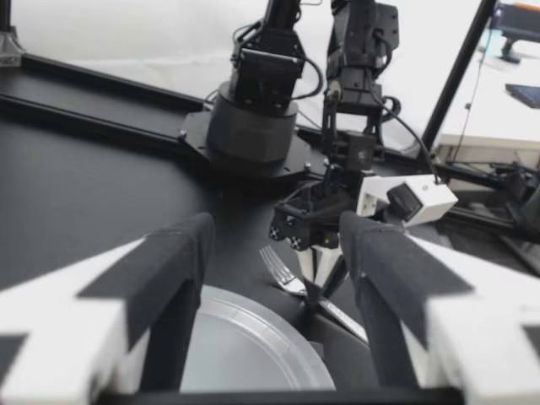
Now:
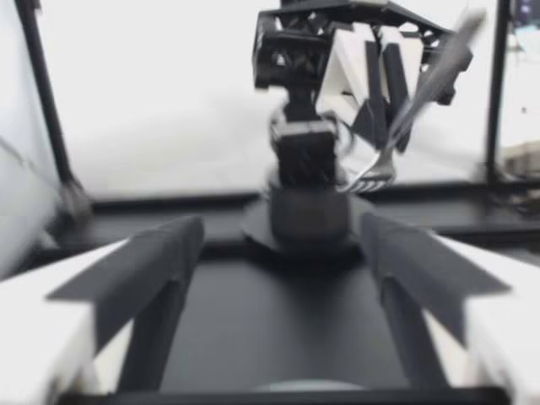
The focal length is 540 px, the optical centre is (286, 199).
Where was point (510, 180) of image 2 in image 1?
[439, 165]
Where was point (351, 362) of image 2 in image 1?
[256, 284]
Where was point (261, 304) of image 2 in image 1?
[180, 208]
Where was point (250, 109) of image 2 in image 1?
[216, 14]
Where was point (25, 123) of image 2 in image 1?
out of view
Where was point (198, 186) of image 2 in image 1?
[140, 76]
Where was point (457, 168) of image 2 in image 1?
[396, 137]
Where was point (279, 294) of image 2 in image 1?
[201, 204]
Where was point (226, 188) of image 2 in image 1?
[168, 87]
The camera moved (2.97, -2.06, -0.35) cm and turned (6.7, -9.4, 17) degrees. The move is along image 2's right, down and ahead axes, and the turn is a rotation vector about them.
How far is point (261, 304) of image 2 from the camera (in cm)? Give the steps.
Same point in image 1: (180, 208)
Lens distortion: small
Without the rotation = (180, 208) rotated by (-6.7, 9.4, -17) degrees = (285, 288)
Parallax in x = 285 − 261 = 24 px
Pixels from centre = 285 − 286 = -1 px
Depth = (focal length × move right − pixels from centre × move ahead) / parallax = (540 × 2.97 − (-1) × (-0.35)) / 24 = (1603.8 − 0.35) / 24 = 1603.45 / 24 = 66.8 cm
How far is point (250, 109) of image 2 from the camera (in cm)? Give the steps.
Same point in image 1: (216, 14)
Lens distortion: small
Without the rotation = (216, 14) rotated by (-6.7, 9.4, -17) degrees = (265, 98)
Parallax in x = 265 − 250 = 15 px
Pixels from centre = 265 − 286 = -21 px
Depth = (focal length × move right − pixels from centre × move ahead) / parallax = (540 × 2.97 − (-21) × (-0.35)) / 15 = (1603.8 − 7.35) / 15 = 1596.45 / 15 = 106.4 cm
